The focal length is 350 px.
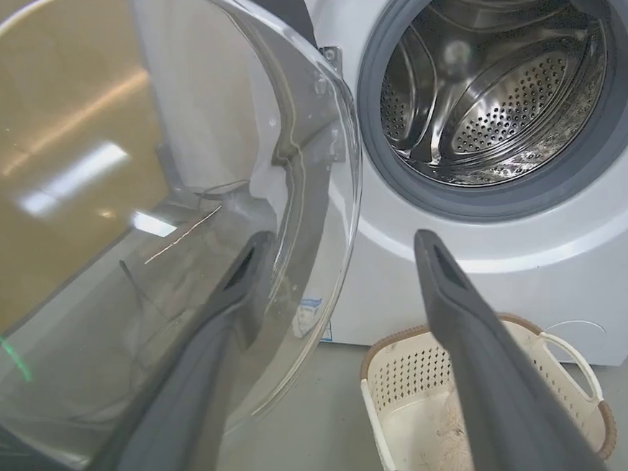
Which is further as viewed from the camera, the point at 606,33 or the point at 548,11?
the point at 548,11

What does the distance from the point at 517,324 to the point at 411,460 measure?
0.264m

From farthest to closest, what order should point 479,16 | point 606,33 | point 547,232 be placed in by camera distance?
1. point 479,16
2. point 547,232
3. point 606,33

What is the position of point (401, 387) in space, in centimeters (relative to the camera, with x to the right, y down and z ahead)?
(14.4, 25.3, 57.8)

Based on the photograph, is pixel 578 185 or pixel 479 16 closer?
pixel 578 185

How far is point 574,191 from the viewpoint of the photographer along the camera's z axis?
0.424m

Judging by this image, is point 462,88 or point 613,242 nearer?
point 613,242

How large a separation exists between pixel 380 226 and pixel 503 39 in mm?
487

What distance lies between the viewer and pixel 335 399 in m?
0.629

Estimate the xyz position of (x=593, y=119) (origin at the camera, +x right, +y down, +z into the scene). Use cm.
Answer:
(35.4, -14.7, 39.7)

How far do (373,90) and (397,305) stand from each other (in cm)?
34.9

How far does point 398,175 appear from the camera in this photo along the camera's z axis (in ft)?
1.548

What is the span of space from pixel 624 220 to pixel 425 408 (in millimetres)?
421

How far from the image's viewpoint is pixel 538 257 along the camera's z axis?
1.584ft

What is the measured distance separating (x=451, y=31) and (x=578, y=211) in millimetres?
447

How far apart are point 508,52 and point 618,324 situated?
54.6 centimetres

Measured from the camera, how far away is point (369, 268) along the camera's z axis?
55.2cm

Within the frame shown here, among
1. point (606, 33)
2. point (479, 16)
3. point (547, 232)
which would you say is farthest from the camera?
point (479, 16)

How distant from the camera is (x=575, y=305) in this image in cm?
50.6

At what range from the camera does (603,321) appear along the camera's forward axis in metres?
0.514

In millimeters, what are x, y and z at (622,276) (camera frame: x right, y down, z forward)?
(449, 62, 459)

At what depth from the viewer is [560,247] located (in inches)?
18.49

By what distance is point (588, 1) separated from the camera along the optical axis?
332mm
